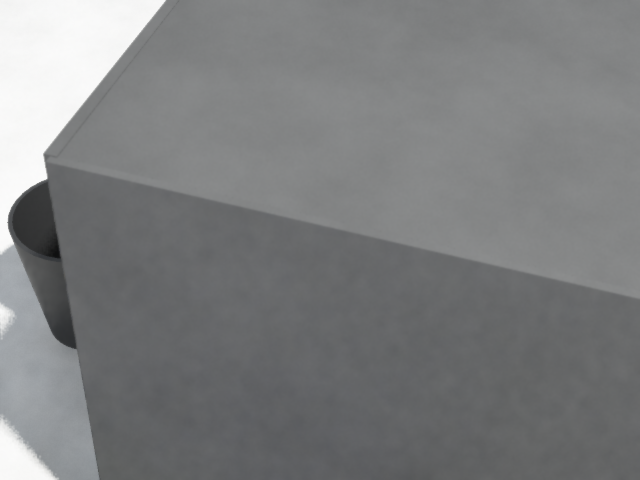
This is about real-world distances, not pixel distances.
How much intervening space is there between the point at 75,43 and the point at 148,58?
1.828 feet

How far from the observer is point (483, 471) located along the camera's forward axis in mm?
399

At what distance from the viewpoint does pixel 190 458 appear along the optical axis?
0.454 metres

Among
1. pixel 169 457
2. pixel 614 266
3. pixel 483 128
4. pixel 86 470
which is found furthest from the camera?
pixel 86 470

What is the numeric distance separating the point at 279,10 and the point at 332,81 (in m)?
0.062

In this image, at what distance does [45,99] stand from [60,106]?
1.8cm

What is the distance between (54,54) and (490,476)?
0.664 m

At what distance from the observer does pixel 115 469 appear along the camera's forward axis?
0.481m

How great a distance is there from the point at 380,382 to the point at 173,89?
14.9cm

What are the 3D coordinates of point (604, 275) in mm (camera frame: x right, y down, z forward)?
(99, 12, 318)

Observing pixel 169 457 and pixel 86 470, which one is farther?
pixel 86 470

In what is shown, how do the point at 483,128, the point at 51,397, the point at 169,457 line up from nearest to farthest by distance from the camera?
the point at 483,128, the point at 169,457, the point at 51,397

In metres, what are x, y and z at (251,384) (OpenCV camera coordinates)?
(-0.030, 0.063, 0.400)

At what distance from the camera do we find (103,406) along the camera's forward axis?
443mm

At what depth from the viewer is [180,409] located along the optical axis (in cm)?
42.8

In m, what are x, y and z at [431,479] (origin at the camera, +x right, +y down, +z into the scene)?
(0.051, 0.108, 0.413)

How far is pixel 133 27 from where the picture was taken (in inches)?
37.13

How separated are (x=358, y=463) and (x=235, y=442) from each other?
60 millimetres

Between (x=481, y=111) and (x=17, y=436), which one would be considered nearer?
(x=481, y=111)

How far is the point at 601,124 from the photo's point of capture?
38.5 cm

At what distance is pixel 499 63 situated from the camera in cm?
41.4

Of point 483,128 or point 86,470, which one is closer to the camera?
point 483,128

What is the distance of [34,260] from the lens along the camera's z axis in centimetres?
56.3
